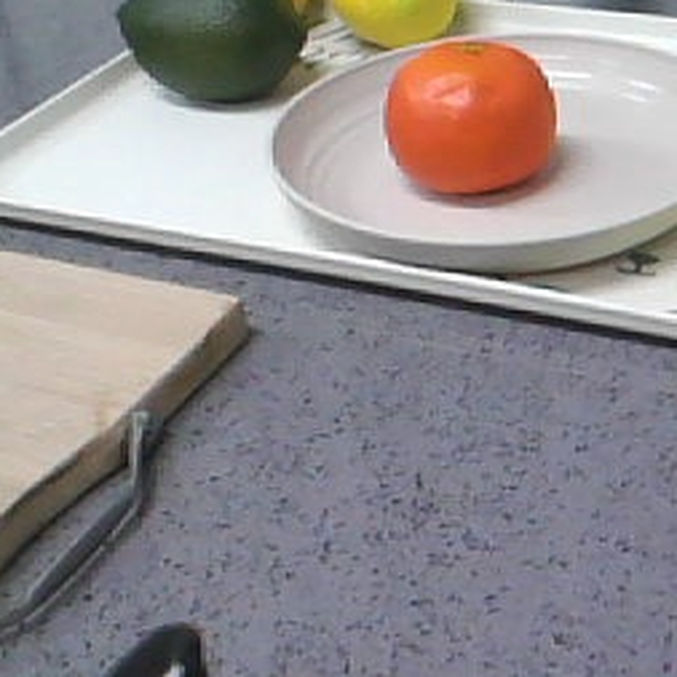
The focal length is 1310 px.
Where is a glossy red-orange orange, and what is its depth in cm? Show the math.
Position in the image: (472, 113)
Edge pixels: (386, 117), (555, 117)
Size in pixels = 555 - 386 = 169 px
True size ~ 6.9 cm
Depth = focal length * true size / size in pixels = 1310 * 6.9 / 169 = 53.5 cm
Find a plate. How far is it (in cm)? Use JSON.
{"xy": [651, 127], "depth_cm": 59.6}
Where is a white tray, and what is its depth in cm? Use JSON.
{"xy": [116, 159], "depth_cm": 61.0}
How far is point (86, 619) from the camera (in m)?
0.37
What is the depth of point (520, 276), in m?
0.50
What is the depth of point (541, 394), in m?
0.44
